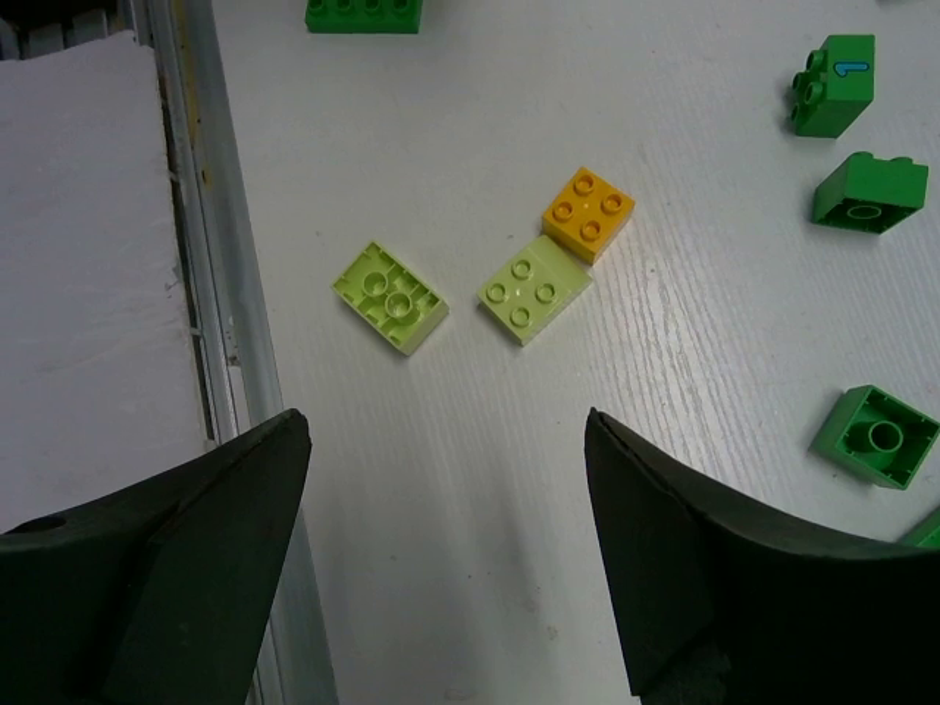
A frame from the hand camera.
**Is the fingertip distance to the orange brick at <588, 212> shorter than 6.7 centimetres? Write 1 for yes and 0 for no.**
0

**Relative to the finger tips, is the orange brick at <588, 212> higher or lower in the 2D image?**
higher

